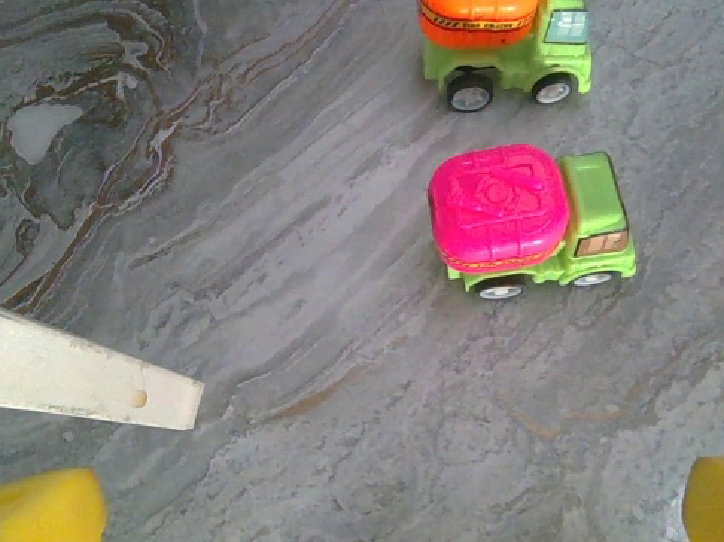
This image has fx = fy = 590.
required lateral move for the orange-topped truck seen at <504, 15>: right
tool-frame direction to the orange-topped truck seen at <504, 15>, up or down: up
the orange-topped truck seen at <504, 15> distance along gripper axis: 85 mm
